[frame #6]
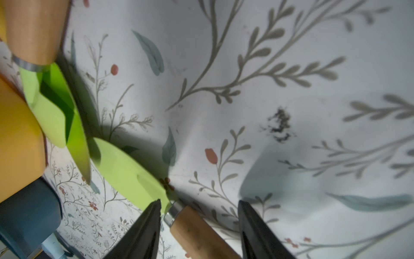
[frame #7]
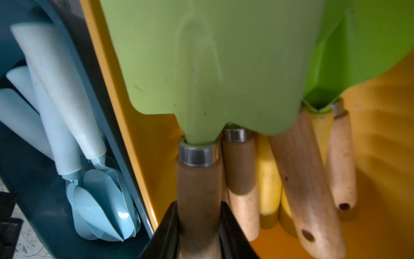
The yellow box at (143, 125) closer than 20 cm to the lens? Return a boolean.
true

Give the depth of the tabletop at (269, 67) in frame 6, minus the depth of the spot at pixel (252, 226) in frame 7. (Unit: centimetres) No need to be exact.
-4 cm

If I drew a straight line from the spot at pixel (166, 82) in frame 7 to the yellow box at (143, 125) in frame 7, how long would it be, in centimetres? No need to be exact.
4 cm

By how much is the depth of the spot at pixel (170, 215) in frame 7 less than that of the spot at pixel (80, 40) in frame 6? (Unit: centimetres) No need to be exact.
2 cm

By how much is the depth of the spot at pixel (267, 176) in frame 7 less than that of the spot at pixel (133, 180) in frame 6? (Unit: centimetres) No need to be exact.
2 cm

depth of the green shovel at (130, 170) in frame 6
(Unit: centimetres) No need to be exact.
12 cm

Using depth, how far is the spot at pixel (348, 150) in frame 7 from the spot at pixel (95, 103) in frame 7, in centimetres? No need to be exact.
16 cm

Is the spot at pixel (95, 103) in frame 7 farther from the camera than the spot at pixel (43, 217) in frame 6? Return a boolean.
false

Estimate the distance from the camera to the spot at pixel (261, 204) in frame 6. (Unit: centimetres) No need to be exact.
9 cm

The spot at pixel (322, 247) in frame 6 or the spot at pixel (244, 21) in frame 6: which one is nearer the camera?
the spot at pixel (244, 21) in frame 6

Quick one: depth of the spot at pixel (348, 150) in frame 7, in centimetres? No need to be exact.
9 cm

